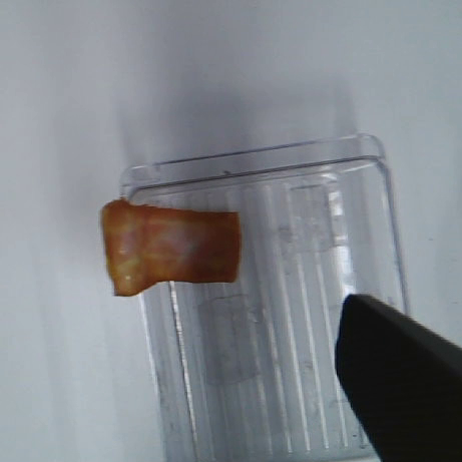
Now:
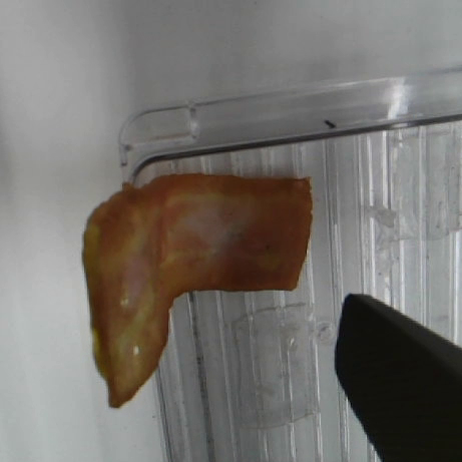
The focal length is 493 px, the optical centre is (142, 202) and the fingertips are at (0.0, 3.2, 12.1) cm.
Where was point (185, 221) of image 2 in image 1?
[163, 236]
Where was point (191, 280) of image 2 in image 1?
[168, 272]
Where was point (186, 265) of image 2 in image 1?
[165, 262]
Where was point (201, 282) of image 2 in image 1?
[175, 275]
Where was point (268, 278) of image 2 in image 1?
[217, 274]
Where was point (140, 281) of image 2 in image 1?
[130, 246]
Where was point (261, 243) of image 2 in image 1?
[211, 252]
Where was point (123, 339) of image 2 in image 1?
[121, 267]
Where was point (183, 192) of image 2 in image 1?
[161, 218]
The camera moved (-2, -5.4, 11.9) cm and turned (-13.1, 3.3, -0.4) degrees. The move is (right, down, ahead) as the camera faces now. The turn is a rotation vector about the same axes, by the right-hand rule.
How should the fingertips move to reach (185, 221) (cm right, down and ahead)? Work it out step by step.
Match in image 1: (163, 236)
Lens distortion: small
Corrected for the turn = (163, 236) rotated by (13.1, -3.3, 0.4) degrees = (135, 123)
Disparity in y = 123 − 221 = -98 px
Pixels from centre = 123 − 202 = -79 px
Depth = (focal length × move down − pixels from centre × move ahead) / disparity = (493 × (-5.4) − (-79) × 11.9) / (-98) = (-2662.2 − (-940.1)) / (-98) = -1722.1 / (-98) = 17.6 cm
Right of the camera = (x − centre x) × depth / focal length = (185 − 142) × 17.6 / 493 = 1.5 cm
Down from the camera = (y − centre y) × depth / focal length = (221 − 202) × 17.6 / 493 = 0.7 cm
From the fingertips = (right, down, depth) − fingertips = (1.5, 0.7, 17.6) − (0.0, 3.2, 12.1) = (1.5, -2.5, 5.5) cm
Between the fingers? no
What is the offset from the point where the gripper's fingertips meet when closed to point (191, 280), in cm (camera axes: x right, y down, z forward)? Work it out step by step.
Match in image 1: (168, 272)
Lens distortion: small
Corrected for the turn = (168, 272) rotated by (13.1, -3.3, 0.4) degrees = (139, 159)
Disparity in y = 159 − 280 = -121 px
Pixels from centre = 159 − 202 = -43 px
Depth = (focal length × move down − pixels from centre × move ahead) / disparity = (493 × (-5.4) − (-43) × 11.9) / (-121) = (-2662.2 − (-511.7)) / (-121) = -2150.5 / (-121) = 17.8 cm
Right of the camera = (x − centre x) × depth / focal length = (191 − 142) × 17.8 / 493 = 1.8 cm
Down from the camera = (y − centre y) × depth / focal length = (280 − 202) × 17.8 / 493 = 2.8 cm
From the fingertips = (right, down, depth) − fingertips = (1.8, 2.8, 17.8) − (0.0, 3.2, 12.1) = (1.8, -0.4, 5.7) cm
Between the fingers? no
